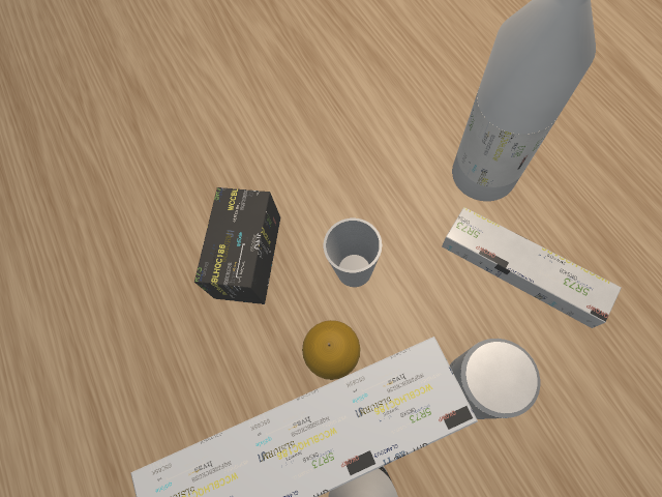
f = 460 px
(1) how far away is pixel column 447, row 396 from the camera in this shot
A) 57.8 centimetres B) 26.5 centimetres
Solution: B)
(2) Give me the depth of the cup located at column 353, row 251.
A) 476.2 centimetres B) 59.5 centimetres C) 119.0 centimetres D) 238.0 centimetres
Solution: B)
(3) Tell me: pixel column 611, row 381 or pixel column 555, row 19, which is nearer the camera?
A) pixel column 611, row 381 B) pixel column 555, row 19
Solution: B)
